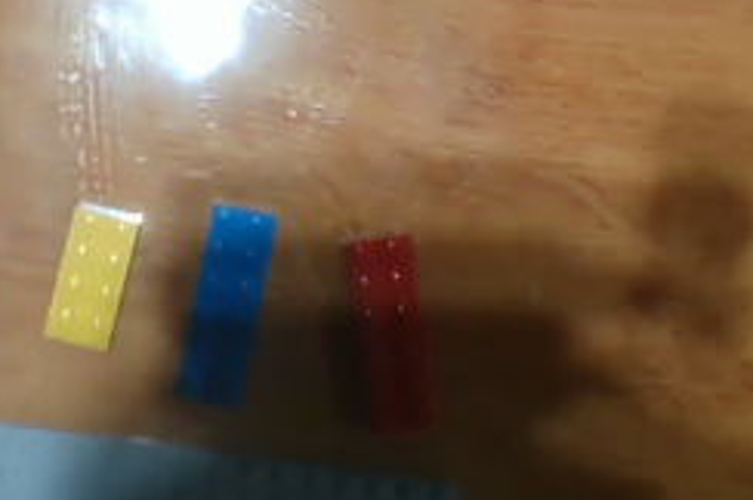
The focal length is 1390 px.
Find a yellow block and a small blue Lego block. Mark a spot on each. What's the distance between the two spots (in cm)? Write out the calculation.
Yellow block: at (103, 236), depth ≈ 28.4 cm
Small blue Lego block: at (211, 378), depth ≈ 28.4 cm
Gap in the image plane ≈ 3.6 cm
Depth gap = 28.4 - 28.4 = 0.0 cm
Distance = √(gap in the image plane² + depth gap²) = √(3.6² + 0.0²) = 3.6 cm
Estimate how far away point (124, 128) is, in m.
0.285
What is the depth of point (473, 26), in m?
0.290
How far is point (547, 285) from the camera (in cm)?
29.0
